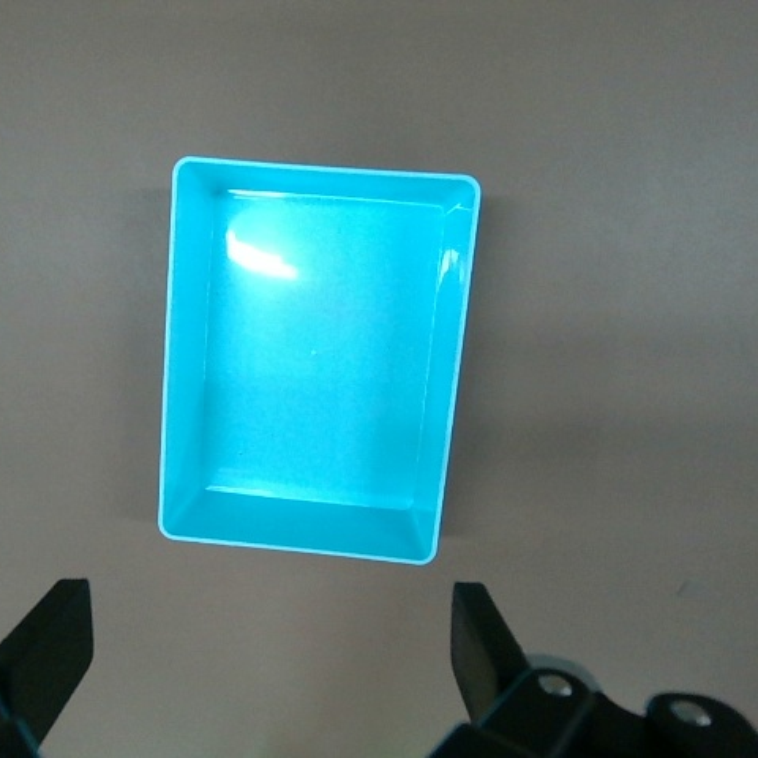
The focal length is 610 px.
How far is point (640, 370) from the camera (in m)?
0.586
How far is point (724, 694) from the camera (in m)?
0.637
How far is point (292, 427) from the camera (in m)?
0.615
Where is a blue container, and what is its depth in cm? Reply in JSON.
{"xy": [313, 379], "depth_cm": 60.6}
